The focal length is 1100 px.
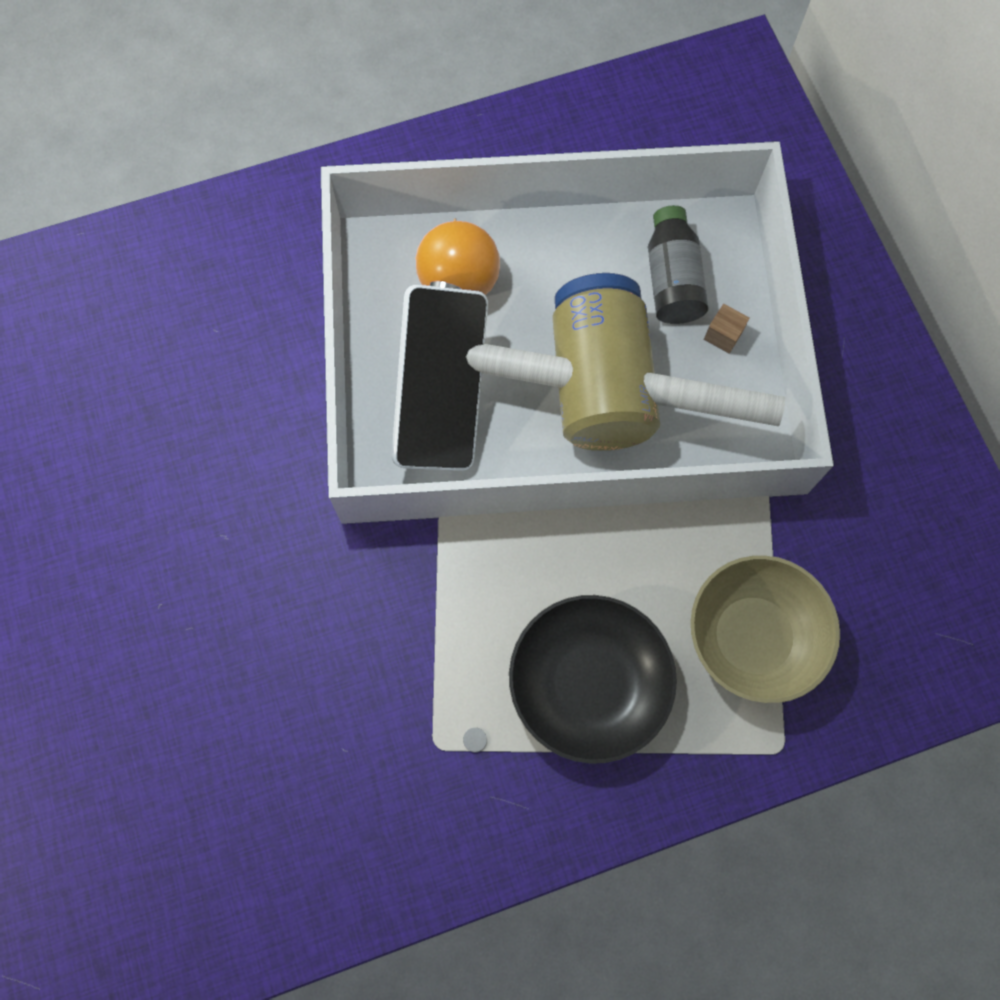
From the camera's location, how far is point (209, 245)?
101.4 centimetres

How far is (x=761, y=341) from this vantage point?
98.6cm

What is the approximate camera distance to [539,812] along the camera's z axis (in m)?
0.868

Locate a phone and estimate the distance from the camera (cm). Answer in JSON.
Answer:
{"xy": [438, 378], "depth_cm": 90.7}

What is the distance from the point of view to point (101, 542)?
0.931m

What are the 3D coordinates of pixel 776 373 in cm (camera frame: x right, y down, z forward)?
(24.5, -11.2, 97.7)

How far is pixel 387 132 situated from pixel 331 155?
0.058 m

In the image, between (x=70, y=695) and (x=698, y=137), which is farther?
(x=698, y=137)

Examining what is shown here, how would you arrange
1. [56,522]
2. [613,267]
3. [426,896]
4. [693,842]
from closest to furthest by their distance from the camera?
1. [426,896]
2. [56,522]
3. [613,267]
4. [693,842]

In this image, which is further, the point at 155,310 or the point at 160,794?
the point at 155,310

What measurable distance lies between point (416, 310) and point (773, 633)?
0.393 m

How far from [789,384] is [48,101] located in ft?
4.901

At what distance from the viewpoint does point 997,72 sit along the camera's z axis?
2.892ft

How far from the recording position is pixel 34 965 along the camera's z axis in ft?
2.733

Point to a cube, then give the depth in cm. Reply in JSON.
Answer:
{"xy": [726, 328], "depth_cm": 96.1}

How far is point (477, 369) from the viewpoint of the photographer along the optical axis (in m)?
0.919

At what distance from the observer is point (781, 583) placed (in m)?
0.905

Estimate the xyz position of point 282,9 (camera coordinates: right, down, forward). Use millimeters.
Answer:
(-383, -863, 1939)

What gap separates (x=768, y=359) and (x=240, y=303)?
1.566ft
